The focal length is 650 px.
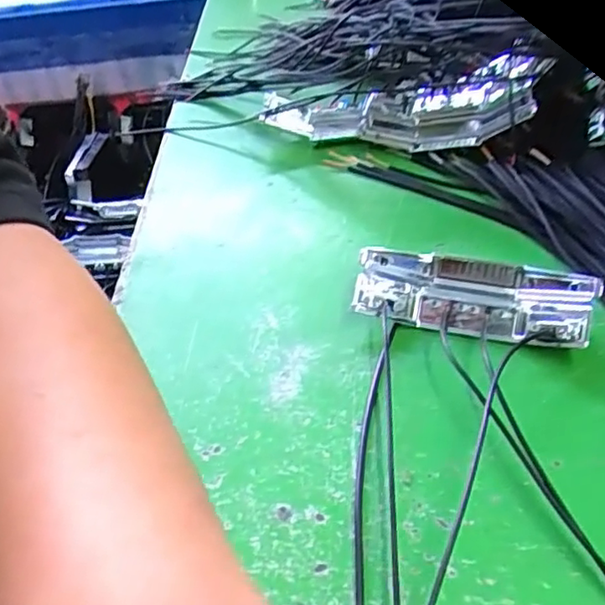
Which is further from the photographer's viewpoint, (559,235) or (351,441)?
(559,235)

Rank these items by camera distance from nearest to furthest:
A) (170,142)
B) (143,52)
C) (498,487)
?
(498,487) < (170,142) < (143,52)

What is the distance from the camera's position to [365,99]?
1.276 feet

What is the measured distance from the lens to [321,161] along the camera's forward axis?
0.394 meters

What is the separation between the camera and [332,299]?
11.95 inches

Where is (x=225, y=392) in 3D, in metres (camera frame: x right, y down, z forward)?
(-0.032, 0.038, 0.272)

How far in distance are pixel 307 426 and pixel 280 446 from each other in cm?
1.3

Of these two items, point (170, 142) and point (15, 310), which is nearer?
point (15, 310)

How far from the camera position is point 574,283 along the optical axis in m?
0.272

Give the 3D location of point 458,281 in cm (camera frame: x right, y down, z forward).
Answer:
(7.1, -1.0, 29.4)

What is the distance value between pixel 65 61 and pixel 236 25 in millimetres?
369

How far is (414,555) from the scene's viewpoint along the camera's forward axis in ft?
0.692

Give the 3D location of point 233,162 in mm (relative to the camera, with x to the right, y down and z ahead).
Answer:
(-44, -90, 414)

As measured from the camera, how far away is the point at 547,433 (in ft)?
0.780

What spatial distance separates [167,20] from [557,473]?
28.83 inches

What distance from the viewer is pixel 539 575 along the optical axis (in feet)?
0.666

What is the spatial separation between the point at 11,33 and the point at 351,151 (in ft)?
2.117

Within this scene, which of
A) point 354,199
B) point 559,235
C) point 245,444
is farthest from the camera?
point 354,199

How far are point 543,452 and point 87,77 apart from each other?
78.5cm

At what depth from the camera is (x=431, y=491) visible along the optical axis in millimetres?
227

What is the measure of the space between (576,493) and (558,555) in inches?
0.98

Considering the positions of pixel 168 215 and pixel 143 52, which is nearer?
pixel 168 215

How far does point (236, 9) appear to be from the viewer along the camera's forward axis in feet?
1.966
